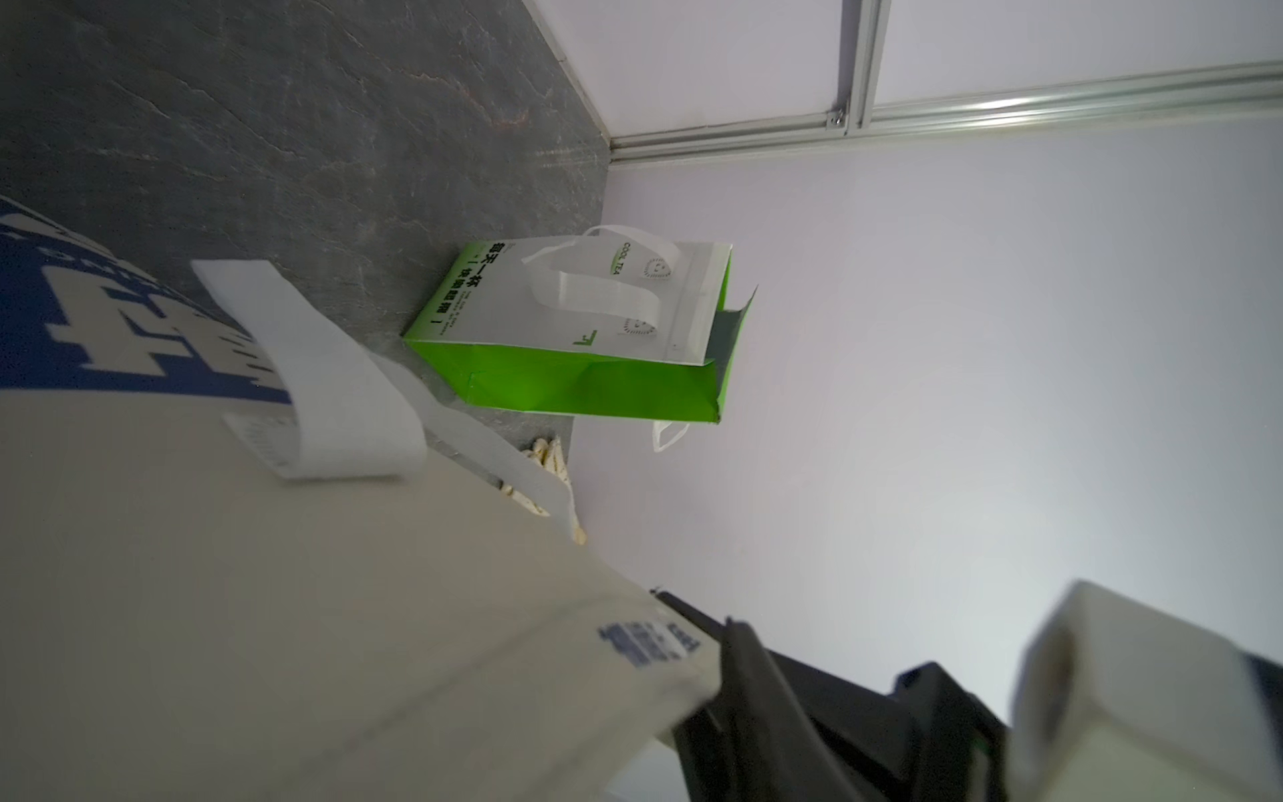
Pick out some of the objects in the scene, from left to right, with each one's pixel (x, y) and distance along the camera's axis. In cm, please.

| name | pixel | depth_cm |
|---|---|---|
| beige bundled object | [551, 456] | 61.6 |
| green and white bag | [613, 321] | 33.7 |
| white paper bag | [619, 291] | 31.4 |

